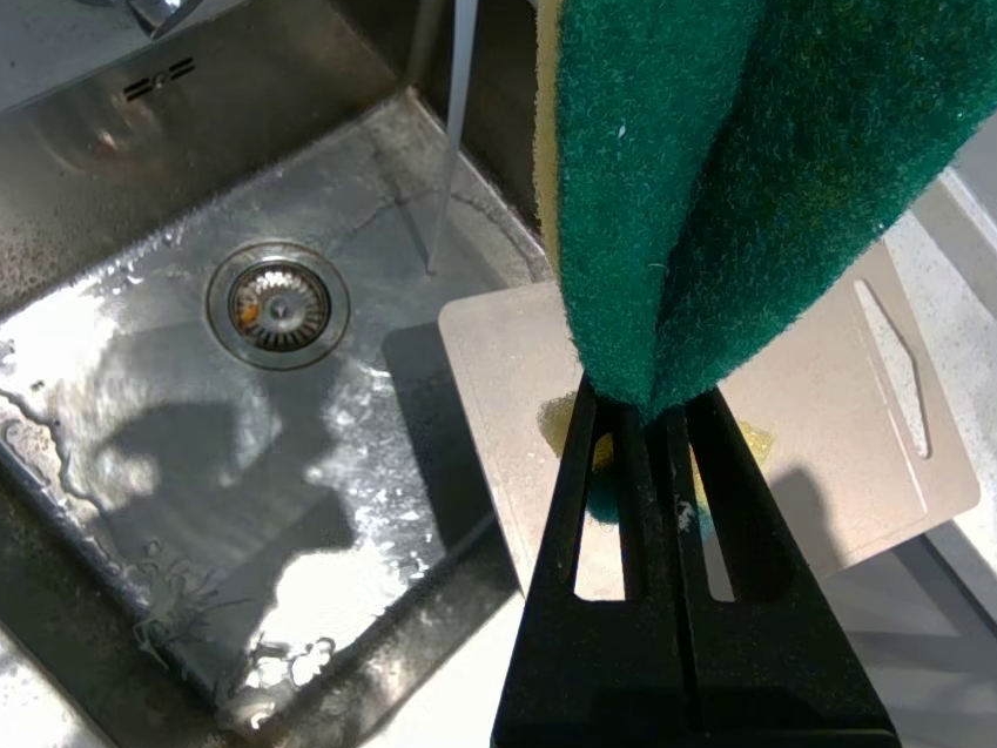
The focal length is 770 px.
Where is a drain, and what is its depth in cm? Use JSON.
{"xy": [277, 295], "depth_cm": 65.2}
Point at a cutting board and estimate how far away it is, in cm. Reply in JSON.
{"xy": [867, 471], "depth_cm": 56.9}
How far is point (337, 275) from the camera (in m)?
0.67
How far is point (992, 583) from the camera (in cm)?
59.7
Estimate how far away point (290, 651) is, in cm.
58.7
